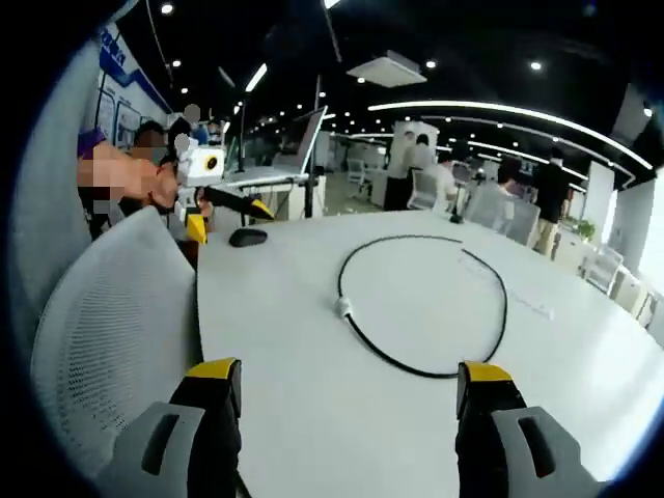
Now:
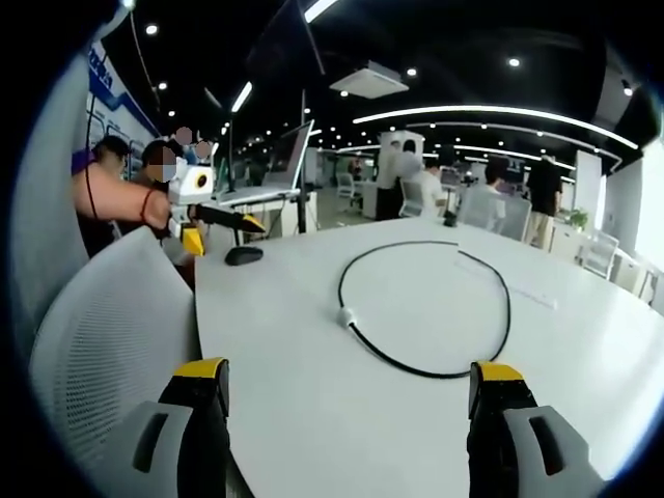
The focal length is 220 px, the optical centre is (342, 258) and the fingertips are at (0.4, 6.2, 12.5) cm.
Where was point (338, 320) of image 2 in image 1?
[335, 310]
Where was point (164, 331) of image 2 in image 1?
[165, 314]
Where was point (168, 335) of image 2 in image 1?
[168, 318]
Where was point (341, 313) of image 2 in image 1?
[339, 303]
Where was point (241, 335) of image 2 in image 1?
[240, 318]
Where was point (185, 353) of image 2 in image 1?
[184, 336]
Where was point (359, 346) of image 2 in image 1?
[354, 338]
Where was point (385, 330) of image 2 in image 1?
[381, 323]
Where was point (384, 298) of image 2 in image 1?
[383, 290]
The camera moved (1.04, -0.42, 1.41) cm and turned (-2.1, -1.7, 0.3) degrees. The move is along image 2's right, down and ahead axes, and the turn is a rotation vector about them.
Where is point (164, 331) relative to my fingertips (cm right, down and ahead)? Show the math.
Match in image 1: (165, 314)
Lens distortion: too large to triangulate
Estimated depth ≈ 21.4 cm
Right of the camera ≈ -24.2 cm
Down from the camera ≈ 10.0 cm
Offset = (right, down, depth) - fingertips = (-24.2, 10.0, 21.4) - (0.4, 6.2, 12.5) = (-24.6, 3.8, 8.9) cm
Between the fingers? no
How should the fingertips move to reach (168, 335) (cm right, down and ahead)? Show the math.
Match in image 1: (168, 318)
Lens distortion: too large to triangulate
Estimated depth ≈ 21.7 cm
Right of the camera ≈ -23.7 cm
Down from the camera ≈ 10.6 cm
Offset = (right, down, depth) - fingertips = (-23.7, 10.6, 21.7) - (0.4, 6.2, 12.5) = (-24.1, 4.4, 9.2) cm
Between the fingers? no
